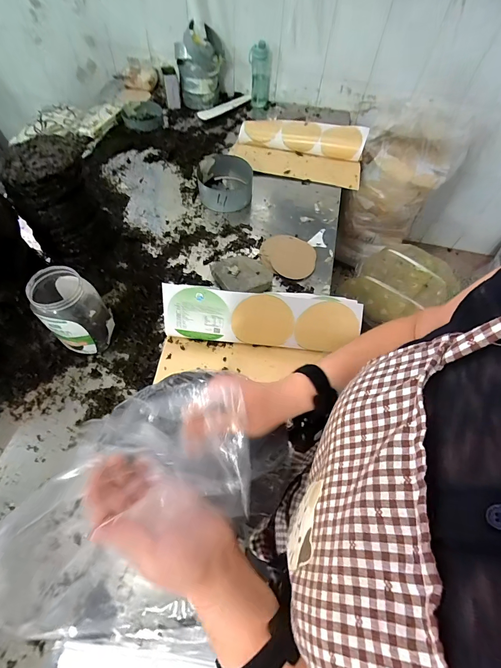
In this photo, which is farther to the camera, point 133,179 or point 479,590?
point 133,179

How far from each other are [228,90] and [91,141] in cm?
70.4

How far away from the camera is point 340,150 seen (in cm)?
126.8

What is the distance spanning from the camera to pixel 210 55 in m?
1.314

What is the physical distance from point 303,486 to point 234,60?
1.709 metres

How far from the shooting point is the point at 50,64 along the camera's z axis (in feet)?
4.941

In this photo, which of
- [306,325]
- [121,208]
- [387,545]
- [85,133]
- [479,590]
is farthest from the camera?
[85,133]

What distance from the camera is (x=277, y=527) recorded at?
16.61 inches

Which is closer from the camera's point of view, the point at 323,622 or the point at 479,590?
the point at 479,590

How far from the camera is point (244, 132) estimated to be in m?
1.280

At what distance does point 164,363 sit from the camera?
31.24 inches

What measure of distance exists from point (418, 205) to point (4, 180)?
1.588 meters

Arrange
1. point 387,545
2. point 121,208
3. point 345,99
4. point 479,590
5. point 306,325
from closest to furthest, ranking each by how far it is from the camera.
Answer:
point 479,590 < point 387,545 < point 306,325 < point 121,208 < point 345,99

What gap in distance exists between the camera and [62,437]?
28.23 inches

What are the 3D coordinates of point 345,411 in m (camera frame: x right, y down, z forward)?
(0.075, 0.061, 0.254)

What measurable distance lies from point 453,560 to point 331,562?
74 millimetres

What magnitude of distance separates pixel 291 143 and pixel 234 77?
0.513m

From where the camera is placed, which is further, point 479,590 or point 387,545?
point 387,545

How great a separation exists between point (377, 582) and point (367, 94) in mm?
1773

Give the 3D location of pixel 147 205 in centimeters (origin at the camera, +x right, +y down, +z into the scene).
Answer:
(-35.2, -44.1, 110.3)

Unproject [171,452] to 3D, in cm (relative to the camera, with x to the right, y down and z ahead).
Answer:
(-8.4, 12.4, 34.0)

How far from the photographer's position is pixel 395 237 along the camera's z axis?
1716 mm

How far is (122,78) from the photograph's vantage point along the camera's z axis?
1.441 metres
